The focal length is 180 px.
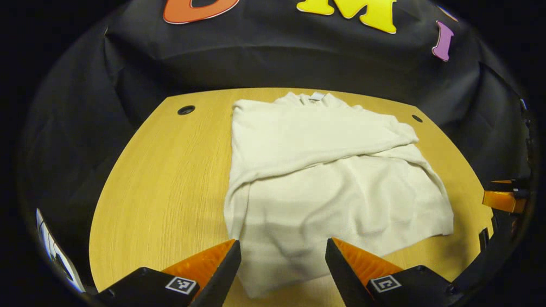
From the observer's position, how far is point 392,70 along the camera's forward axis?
472 millimetres

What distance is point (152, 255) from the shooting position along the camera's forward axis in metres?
0.163

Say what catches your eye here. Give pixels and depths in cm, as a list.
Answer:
- cream garment (330, 190): 24.5 cm

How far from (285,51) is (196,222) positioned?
22.10 inches

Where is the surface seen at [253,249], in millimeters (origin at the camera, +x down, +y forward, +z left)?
(126, 173, 25)

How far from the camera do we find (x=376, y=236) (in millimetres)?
178

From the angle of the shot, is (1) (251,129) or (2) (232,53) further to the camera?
(2) (232,53)

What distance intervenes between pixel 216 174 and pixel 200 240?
0.127 meters

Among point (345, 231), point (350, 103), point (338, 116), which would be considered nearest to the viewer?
point (345, 231)

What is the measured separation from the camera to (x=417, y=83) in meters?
0.505

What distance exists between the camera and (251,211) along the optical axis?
0.698ft

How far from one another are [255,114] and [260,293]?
1.221ft

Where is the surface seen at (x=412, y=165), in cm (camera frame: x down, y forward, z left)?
(2.1, 29.4, -30.7)

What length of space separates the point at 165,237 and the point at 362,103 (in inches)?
26.41

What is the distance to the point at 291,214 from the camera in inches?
8.35

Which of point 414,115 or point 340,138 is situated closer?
point 340,138

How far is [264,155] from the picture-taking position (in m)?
0.309

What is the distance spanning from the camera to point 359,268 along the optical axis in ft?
0.243
